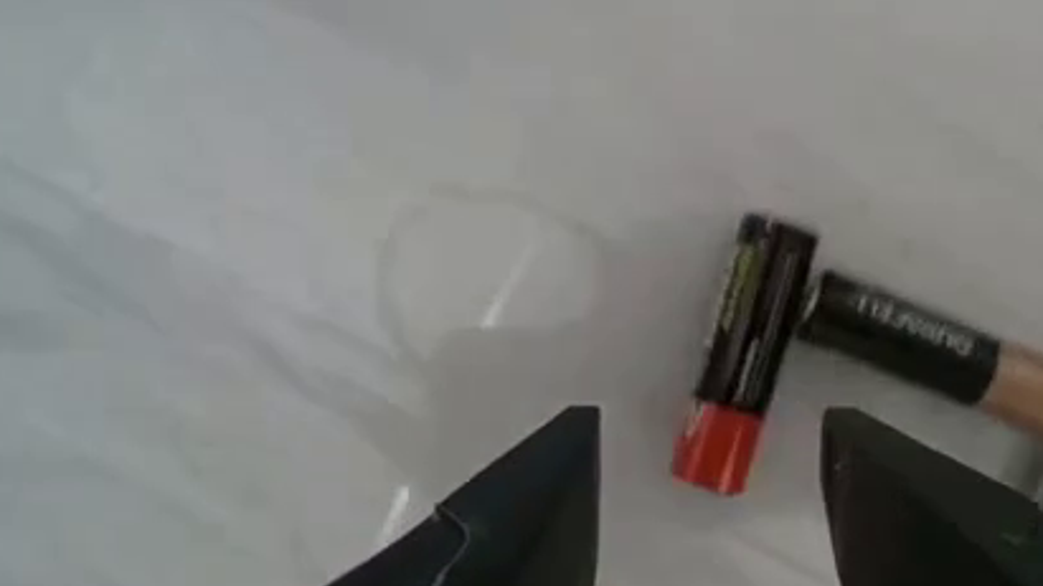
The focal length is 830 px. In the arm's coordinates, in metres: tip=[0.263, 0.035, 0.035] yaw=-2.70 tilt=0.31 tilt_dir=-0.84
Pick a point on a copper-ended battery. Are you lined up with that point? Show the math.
Copper-ended battery: pixel (935, 348)
Spot straight below the gripper: (716, 390)
Gap right in the picture ≈ 0.037 m
Gap up in the picture ≈ 0.007 m
Picture right, in the arm's axes = (cos(yaw), sin(yaw)) = (cos(-2.70), sin(-2.70)) = (-0.904, -0.427)
Picture up, in the arm's axes = (-sin(yaw), cos(yaw)) = (0.427, -0.904)
Move = gap right * picture right + gap up * picture up = 0.037 * (-0.904, -0.427) + 0.007 * (0.427, -0.904) = (-0.030, -0.022) m
New position = tip + move = (0.263, 0.035) + (-0.030, -0.022) = (0.233, 0.013) m
Length of the move = sqrt((-0.030)^2 + (-0.022)^2) = 0.037 m
Lined up (within 0.02 m)? 0.037 >= 0.02, so no
